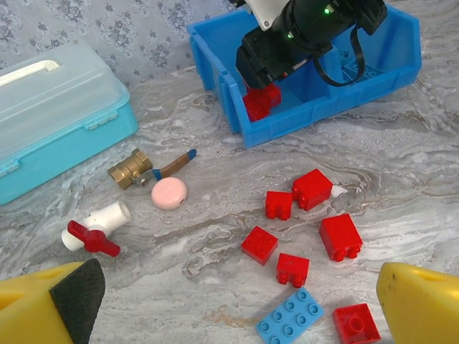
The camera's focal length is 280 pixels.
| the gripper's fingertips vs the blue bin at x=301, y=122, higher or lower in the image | Lower. |
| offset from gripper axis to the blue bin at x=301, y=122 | 9.7 centimeters right; 4.1 centimeters down. |
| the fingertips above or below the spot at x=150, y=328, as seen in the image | Above. |
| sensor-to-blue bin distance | 41.8 centimeters. |
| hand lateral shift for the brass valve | 15.0 centimeters left. |
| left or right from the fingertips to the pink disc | Left. |
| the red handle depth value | 32.5 centimeters. |
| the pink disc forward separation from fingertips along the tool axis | 26.7 centimeters. |
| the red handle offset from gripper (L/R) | 16.4 centimeters left. |
